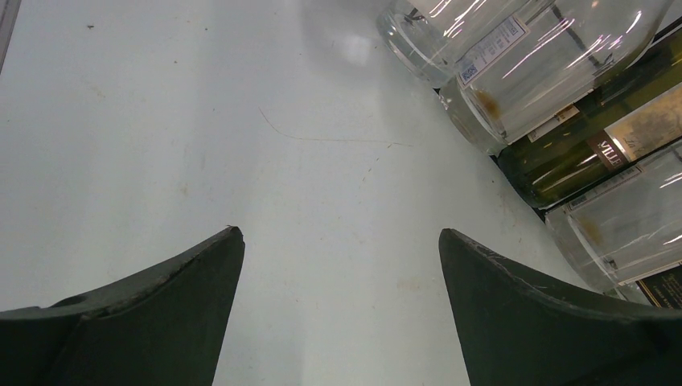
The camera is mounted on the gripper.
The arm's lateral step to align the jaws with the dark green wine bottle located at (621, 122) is 22.9 centimeters right.
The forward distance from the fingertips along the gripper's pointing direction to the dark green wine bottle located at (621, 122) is 13.9 centimeters.
